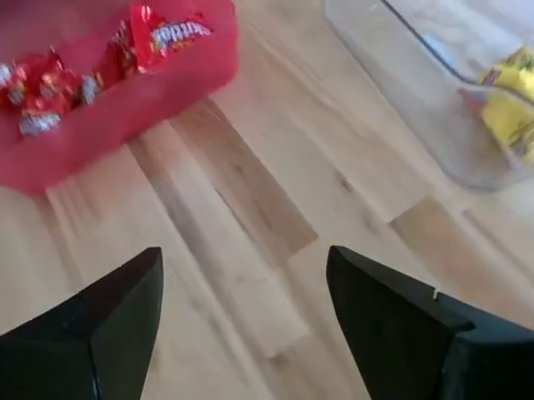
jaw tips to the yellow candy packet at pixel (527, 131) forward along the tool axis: 0.142 meters
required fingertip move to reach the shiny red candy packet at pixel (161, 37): left by 0.063 meters, then up by 0.080 meters, then forward by 0.268 meters
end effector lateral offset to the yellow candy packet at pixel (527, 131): right by 0.195 meters
